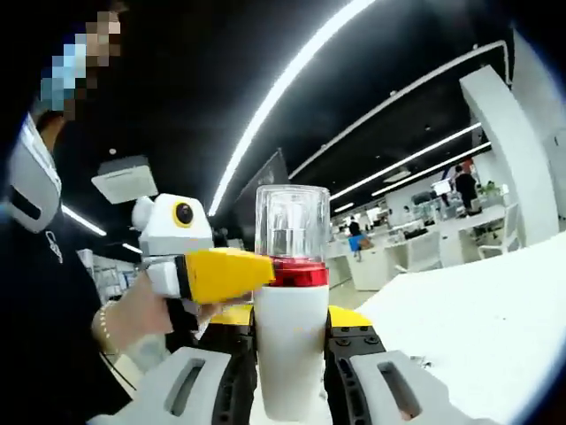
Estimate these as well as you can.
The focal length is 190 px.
What's nearer the camera in this picture, the spot at (351, 163) or the spot at (341, 136)?

The spot at (341, 136).

What's nearer the camera in this picture, the spot at (231, 344) or the spot at (218, 137)?

The spot at (231, 344).

What's nearer the camera in this picture, the spot at (329, 116) or the spot at (389, 356)?

The spot at (389, 356).

depth of the spot at (279, 356)

0.08 metres.

So how far is the spot at (351, 163) from the spot at (231, 344)?

4.73 metres.

